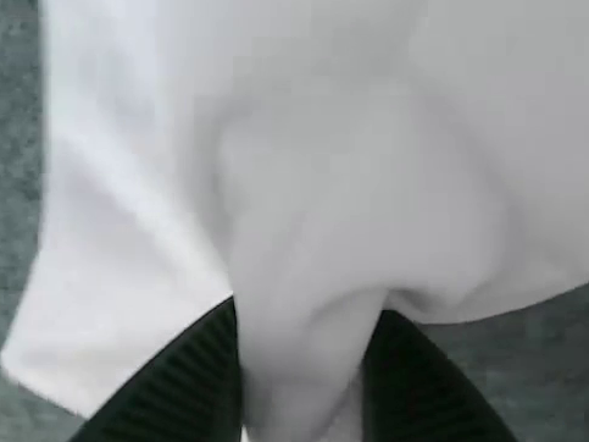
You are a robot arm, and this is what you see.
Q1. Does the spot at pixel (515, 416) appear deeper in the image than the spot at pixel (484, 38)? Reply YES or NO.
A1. YES

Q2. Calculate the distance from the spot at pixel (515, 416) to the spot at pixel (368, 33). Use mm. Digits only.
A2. 127

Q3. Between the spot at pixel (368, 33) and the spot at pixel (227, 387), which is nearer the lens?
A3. spot at pixel (227, 387)

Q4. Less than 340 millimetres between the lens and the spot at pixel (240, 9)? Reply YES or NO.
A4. YES

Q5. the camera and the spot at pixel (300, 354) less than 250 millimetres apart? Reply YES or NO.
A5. YES

